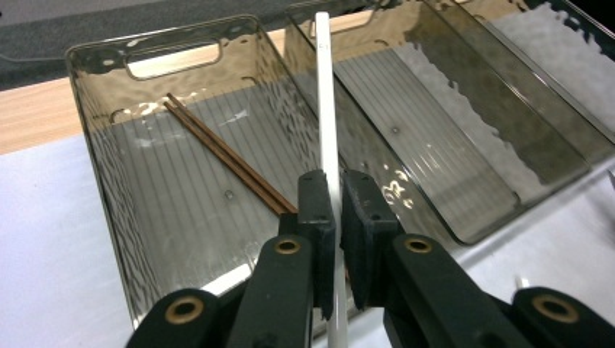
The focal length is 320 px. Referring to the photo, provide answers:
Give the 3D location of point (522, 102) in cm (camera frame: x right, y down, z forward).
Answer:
(19.6, -6.5, 28.1)

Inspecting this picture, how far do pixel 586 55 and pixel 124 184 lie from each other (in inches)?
20.71

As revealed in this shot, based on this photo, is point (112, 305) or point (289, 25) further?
point (289, 25)

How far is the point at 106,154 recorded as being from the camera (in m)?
0.225

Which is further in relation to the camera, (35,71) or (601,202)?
(35,71)

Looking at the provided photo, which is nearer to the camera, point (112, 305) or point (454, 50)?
point (112, 305)

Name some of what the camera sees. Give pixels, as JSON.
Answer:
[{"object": "white chopstick", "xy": [325, 109]}]

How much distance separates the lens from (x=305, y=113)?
252 millimetres

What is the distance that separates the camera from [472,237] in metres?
0.289

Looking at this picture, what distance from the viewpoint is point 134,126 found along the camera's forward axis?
0.295m

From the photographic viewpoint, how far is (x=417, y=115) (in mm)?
353

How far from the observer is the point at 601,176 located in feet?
1.154

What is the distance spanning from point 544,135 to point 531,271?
0.124m

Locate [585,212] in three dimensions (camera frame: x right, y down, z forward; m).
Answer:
(0.292, 0.040, 0.325)

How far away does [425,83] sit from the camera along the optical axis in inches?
14.74

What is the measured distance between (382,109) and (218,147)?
7.17 inches

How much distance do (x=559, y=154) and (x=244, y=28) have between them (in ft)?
0.980

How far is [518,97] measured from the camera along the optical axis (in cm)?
28.3
